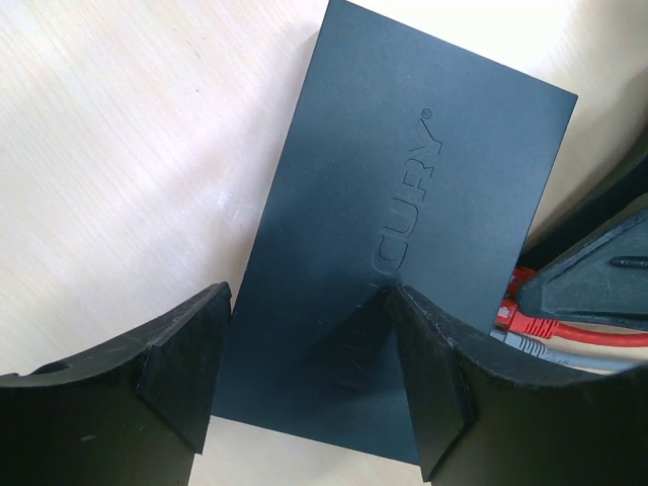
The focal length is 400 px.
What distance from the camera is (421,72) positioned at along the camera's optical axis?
137 millimetres

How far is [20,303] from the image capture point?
0.525 ft

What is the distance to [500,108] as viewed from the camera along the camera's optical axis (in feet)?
0.463

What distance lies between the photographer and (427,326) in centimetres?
10.4

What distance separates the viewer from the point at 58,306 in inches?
6.37

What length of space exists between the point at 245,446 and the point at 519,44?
21.3 cm

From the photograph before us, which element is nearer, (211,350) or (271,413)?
(211,350)

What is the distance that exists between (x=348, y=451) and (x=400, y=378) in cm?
6.0

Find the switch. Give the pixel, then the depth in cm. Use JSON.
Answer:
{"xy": [405, 152], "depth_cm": 14.0}

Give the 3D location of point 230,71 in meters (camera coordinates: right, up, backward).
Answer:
(-0.038, 0.071, -0.157)

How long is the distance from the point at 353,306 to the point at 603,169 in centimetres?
13.4

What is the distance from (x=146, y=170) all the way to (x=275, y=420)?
0.110 metres

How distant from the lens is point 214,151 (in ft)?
0.525

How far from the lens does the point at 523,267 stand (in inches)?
6.87

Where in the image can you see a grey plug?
(527, 347)

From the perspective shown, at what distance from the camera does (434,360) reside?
0.098 m

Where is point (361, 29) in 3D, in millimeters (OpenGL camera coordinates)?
(12, 74, -133)

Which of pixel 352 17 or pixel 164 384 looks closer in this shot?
pixel 164 384

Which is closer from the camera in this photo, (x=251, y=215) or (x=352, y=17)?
(x=352, y=17)
